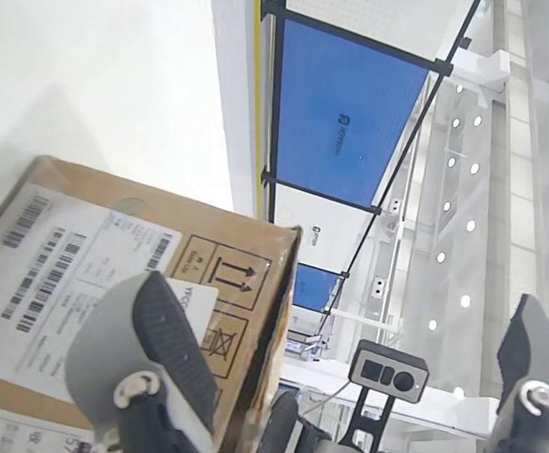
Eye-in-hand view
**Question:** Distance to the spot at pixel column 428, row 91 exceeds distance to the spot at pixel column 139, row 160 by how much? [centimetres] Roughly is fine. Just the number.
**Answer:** 188

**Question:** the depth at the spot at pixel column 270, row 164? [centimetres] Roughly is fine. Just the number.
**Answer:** 330

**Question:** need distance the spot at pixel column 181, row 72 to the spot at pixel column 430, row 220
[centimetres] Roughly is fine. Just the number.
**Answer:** 919

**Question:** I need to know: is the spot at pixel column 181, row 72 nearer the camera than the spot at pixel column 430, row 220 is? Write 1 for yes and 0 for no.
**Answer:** 1

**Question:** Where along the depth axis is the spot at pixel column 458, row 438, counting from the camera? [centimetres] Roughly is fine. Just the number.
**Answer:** 615

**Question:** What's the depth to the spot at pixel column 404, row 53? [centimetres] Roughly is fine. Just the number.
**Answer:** 212

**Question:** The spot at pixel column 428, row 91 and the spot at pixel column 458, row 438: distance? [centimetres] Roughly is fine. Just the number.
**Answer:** 712

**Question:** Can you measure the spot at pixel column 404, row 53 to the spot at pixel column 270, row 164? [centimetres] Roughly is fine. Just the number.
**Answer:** 150

